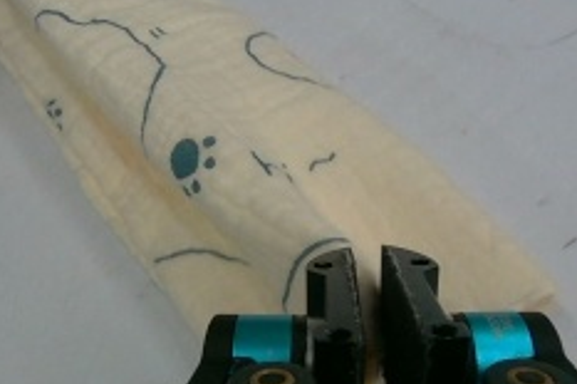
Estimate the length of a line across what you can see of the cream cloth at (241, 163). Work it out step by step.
Actual size ≈ 8.4 cm
Opposite edges: (145, 263), (323, 80)
Size in the image = √((323 − 145)² + (263 − 80)²) = 255 px
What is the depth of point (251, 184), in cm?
14.3
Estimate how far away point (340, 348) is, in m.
0.076
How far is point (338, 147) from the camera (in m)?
0.163
